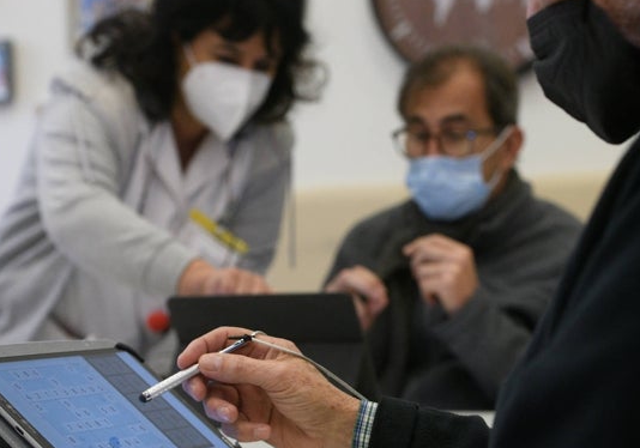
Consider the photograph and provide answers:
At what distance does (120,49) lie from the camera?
7.60ft

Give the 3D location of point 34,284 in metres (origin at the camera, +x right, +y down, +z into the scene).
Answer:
(-0.57, 0.12, 2.21)

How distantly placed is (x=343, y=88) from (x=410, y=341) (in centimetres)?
126

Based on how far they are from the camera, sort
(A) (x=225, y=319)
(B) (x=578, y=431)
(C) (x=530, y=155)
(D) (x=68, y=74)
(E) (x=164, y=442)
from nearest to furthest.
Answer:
(B) (x=578, y=431), (E) (x=164, y=442), (A) (x=225, y=319), (D) (x=68, y=74), (C) (x=530, y=155)

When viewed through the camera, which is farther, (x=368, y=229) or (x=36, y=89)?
(x=36, y=89)

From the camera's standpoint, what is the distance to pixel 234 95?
226 centimetres

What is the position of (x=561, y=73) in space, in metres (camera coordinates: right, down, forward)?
(0.22, -0.14, 1.00)

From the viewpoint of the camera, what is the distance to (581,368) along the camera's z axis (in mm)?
669

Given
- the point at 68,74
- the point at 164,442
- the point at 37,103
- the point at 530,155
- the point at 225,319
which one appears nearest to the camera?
the point at 164,442

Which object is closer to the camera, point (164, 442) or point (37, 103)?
point (164, 442)

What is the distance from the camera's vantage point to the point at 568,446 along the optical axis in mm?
671

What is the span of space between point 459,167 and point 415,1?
1025 millimetres

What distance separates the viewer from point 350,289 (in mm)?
2156

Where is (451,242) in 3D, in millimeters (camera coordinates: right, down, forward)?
(254, 36, 2156)

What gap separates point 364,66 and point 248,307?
1937 mm

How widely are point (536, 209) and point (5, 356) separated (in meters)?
1.48

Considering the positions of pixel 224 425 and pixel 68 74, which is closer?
pixel 224 425

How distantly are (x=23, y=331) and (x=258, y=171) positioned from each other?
599mm

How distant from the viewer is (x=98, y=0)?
11.8 ft

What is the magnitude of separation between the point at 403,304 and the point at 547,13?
1.24 meters

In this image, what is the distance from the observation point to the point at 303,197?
124 inches

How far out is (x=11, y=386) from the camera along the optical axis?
3.14 feet

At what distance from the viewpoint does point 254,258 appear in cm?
243
